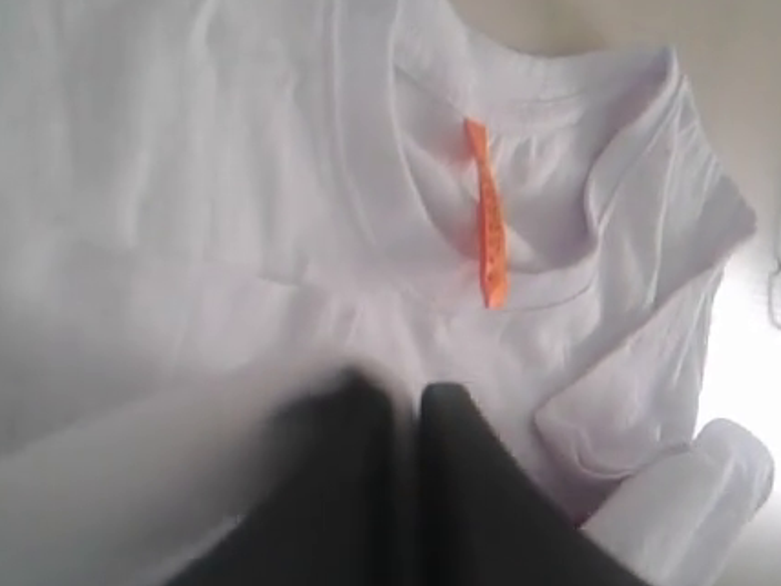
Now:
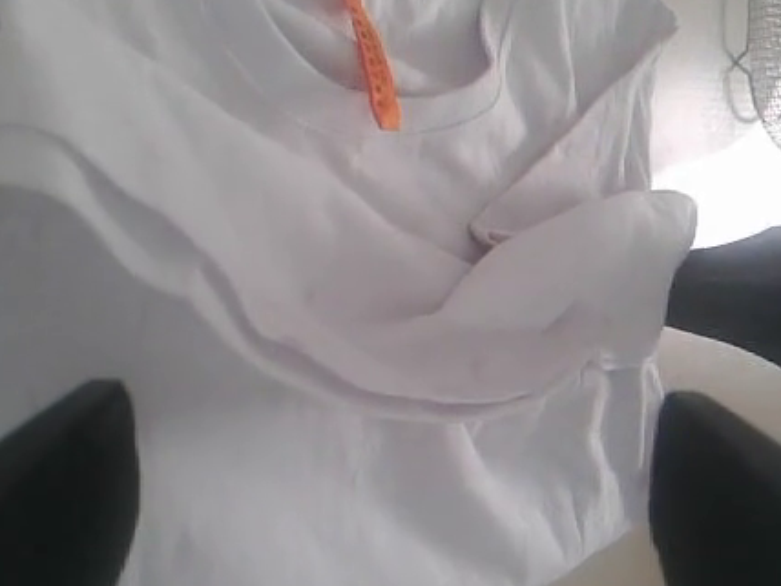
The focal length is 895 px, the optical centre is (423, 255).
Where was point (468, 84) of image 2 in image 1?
[571, 265]
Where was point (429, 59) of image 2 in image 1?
[534, 227]
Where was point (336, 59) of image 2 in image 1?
[455, 216]
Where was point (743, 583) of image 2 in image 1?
on the gripper
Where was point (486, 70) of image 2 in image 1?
[590, 252]
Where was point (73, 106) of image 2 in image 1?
[175, 235]
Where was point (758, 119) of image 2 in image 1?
out of view
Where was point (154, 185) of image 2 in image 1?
[236, 340]
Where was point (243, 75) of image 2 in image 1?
[360, 221]
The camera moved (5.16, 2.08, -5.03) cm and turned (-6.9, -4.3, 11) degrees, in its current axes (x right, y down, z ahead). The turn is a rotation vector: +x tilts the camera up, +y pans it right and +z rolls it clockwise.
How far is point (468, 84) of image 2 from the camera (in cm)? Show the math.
Match in image 1: (571, 265)
Lens distortion: small
With the camera's turn undone = (571, 265) rotated by (6.9, 4.3, -11) degrees = (631, 121)
Disparity in x = 631 − 468 = 163 px
Pixels from centre = 631 − 423 = 208 px
Depth = (focal length × move right − pixels from centre × move ahead) / disparity = (895 × 5.16 − 208 × (-5.03)) / 163 = (4618.2 − (-1046.24)) / 163 = 5664.44 / 163 = 34.8 cm
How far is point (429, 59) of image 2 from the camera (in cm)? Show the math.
Match in image 1: (534, 227)
Lens distortion: small
With the camera's turn undone = (534, 227) rotated by (6.9, 4.3, -11) degrees = (586, 90)
Disparity in x = 586 − 429 = 157 px
Pixels from centre = 586 − 423 = 163 px
Depth = (focal length × move right − pixels from centre × move ahead) / disparity = (895 × 5.16 − 163 × (-5.03)) / 157 = (4618.2 − (-819.89)) / 157 = 5438.09 / 157 = 34.6 cm
